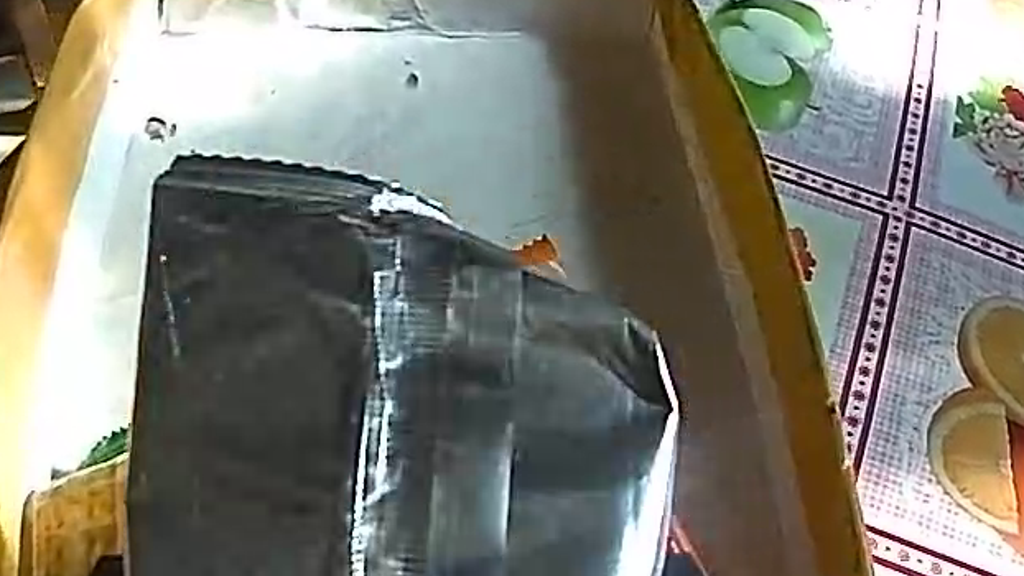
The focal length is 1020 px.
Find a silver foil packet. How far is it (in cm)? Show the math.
Location: (404, 453)
Edges: (129, 557), (662, 557)
Apparent size = 662 - 129 = 533 px
True size ~ 5.7 cm
Depth = focal length * true size / apparent size = 1020 * 5.7 / 533 = 10.9 cm
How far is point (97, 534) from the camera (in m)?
0.210
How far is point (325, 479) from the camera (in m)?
0.105
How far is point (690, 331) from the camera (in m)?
0.266
